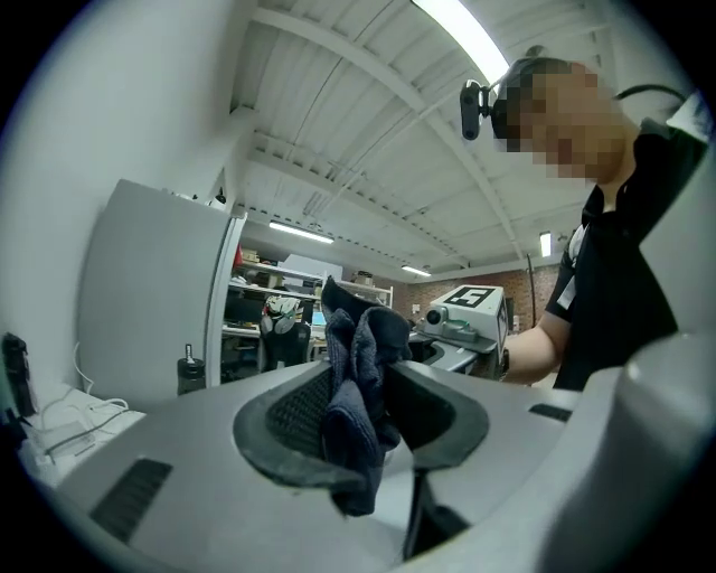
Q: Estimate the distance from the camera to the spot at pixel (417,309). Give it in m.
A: 5.48 meters
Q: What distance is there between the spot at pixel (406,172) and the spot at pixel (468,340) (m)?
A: 2.28 meters
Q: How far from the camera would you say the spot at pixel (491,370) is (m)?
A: 0.14 meters
